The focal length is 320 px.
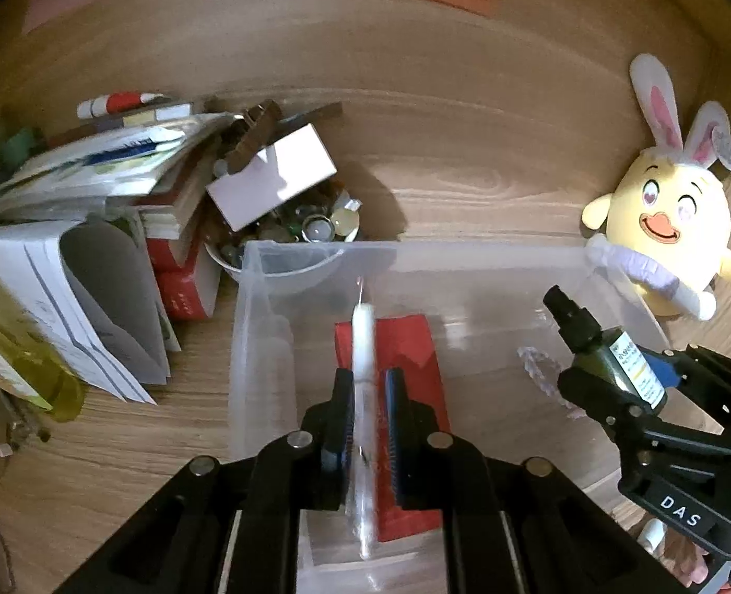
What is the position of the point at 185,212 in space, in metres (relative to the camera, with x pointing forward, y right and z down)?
(0.151, -0.099, -0.046)

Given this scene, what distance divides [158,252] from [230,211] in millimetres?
49

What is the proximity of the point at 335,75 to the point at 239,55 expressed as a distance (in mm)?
72

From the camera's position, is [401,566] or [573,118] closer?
[401,566]

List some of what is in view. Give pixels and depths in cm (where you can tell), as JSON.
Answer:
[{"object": "clear bin", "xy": [477, 251]}, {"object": "pen", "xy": [363, 335], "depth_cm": 15.5}]

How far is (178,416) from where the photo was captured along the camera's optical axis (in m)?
0.165

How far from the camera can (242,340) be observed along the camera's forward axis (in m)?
0.119

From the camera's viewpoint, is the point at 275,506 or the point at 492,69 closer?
the point at 275,506

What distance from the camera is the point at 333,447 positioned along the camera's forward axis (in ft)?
0.250

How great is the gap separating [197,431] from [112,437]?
0.067 m

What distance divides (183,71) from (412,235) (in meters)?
0.253

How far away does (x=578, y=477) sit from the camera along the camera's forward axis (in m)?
0.153

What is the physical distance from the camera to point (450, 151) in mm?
248

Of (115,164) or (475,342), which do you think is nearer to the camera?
(115,164)

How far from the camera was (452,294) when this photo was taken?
0.205m

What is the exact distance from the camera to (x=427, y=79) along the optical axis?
19.8 centimetres

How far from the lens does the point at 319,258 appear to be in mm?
169

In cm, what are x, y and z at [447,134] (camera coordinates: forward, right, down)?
(23.6, 6.8, -13.5)
